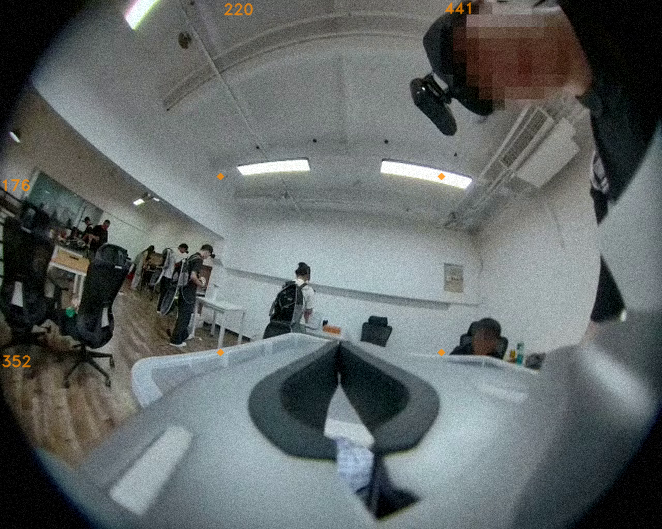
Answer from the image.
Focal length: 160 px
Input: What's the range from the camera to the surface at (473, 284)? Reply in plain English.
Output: The surface at (473, 284) sits about 7.9 feet away.
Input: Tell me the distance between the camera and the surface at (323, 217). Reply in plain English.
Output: Its depth is about 10.4 feet.
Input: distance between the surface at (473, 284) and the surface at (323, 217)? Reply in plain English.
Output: 10.8 feet or so.
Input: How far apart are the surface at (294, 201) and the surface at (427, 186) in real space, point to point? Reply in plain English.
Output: ~8.1 feet
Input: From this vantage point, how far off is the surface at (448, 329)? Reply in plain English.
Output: Looks like 7.6 feet.
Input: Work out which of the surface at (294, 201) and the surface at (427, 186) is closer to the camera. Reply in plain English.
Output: Looks like the surface at (427, 186).
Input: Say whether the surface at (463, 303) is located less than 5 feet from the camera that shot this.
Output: No
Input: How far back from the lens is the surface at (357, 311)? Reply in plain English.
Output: Estimated at 8.7 feet.
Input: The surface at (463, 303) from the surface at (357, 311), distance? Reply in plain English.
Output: It comes to 6.6 feet.
